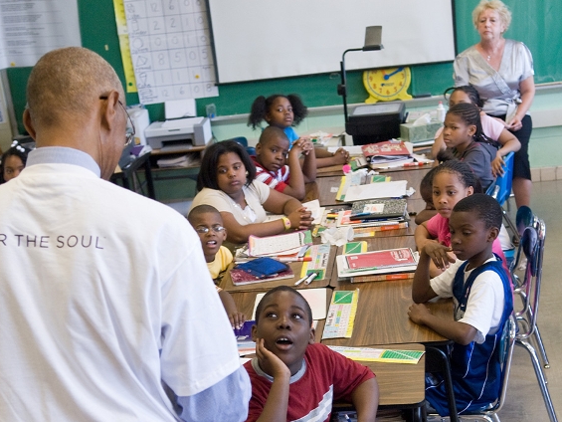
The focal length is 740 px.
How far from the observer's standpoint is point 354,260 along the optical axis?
9.16ft

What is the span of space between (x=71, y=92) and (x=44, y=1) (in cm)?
541

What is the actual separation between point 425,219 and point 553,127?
3.35 m

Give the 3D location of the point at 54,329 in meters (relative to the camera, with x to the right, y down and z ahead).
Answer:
(-0.34, 0.18, 1.10)

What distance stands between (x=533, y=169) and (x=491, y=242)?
411 centimetres

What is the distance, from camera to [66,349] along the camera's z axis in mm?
1103

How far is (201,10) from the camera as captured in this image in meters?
6.07

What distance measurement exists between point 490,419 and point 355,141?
3.06 metres

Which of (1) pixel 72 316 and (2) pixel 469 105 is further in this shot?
(2) pixel 469 105

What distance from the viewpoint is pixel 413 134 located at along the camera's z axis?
4.88m

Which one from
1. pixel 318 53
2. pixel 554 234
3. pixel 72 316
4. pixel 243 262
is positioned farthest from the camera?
pixel 318 53

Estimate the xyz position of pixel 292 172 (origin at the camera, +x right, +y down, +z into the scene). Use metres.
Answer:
(0.06, -0.21, 4.01)

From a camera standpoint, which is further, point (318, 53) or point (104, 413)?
point (318, 53)

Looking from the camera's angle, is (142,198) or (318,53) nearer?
(142,198)

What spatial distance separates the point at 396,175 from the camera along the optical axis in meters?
4.18

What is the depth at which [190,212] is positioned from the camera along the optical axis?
2906mm

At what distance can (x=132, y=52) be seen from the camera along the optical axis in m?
6.20

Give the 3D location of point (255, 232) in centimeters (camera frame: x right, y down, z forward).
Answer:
(-12, 10, 338)

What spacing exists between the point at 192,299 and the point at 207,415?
20 centimetres

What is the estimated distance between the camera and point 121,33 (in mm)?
6165

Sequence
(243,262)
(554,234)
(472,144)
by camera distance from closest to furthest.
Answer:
(243,262) < (472,144) < (554,234)

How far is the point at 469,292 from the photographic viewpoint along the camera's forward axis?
2.31 meters

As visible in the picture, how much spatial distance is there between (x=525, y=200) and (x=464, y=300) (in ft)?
9.77
